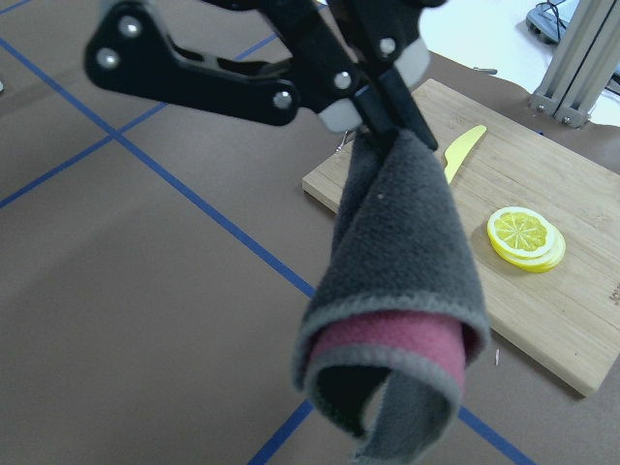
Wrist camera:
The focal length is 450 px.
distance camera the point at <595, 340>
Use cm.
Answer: 37.6
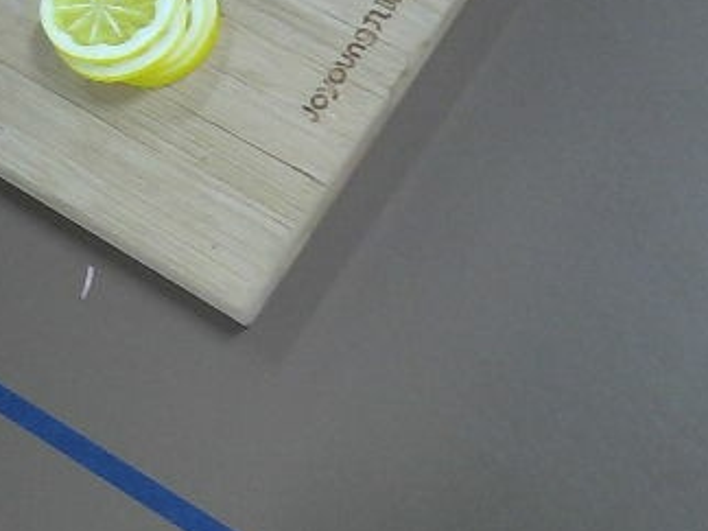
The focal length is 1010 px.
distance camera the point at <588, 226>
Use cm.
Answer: 40.7
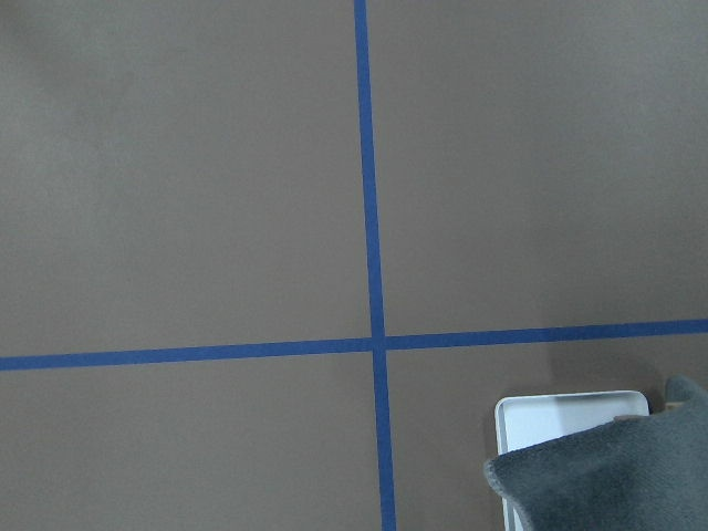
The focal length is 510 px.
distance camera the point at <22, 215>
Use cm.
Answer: 40.6
